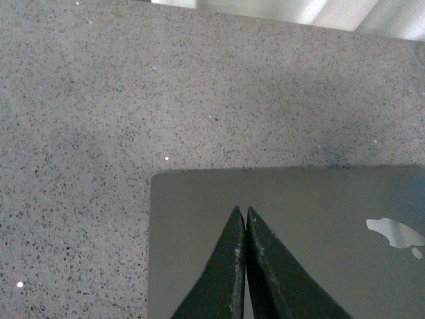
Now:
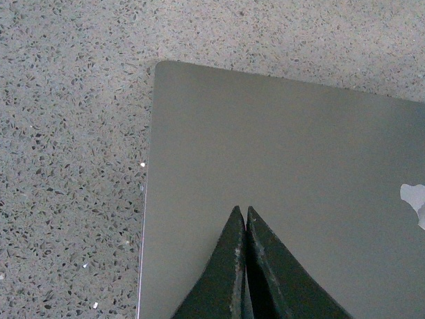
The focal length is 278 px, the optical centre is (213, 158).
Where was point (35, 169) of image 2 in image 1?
[67, 276]
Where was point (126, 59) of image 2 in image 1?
[128, 175]
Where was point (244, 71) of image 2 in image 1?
[223, 168]
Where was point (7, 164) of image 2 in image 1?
[46, 275]
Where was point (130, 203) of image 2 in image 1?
[141, 294]
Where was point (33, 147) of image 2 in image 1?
[64, 259]
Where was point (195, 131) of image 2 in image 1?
[186, 227]
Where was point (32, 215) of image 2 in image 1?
[66, 315]
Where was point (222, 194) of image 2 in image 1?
hidden
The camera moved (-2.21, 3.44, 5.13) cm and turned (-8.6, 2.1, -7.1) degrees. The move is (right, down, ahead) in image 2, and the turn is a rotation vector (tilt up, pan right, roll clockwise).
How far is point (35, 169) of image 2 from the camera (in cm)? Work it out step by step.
Match in image 1: (67, 276)
Lens distortion: small
With the camera's turn undone = (67, 276) rotated by (8.6, -2.1, 7.1) degrees = (50, 213)
Disparity in y = 213 - 169 = 44 px
Pixels from centre = 213 - 158 = 55 px
Depth = (focal length * move down - pixels from centre * move ahead) / disparity = (278 * 3.44 - 55 * 5.13) / 44 = (956.32 - 282.15) / 44 = 674.17 / 44 = 15.3 cm
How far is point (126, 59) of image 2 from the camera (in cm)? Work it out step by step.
Match in image 1: (128, 175)
Lens distortion: small
With the camera's turn undone = (128, 175) rotated by (8.6, -2.1, 7.1) degrees = (117, 122)
Disparity in y = 122 - 59 = 63 px
Pixels from centre = 122 - 158 = -36 px
Depth = (focal length * move down - pixels from centre * move ahead) / disparity = (278 * 3.44 - (-36) * 5.13) / 63 = (956.32 - (-184.68)) / 63 = 1141 / 63 = 18.1 cm
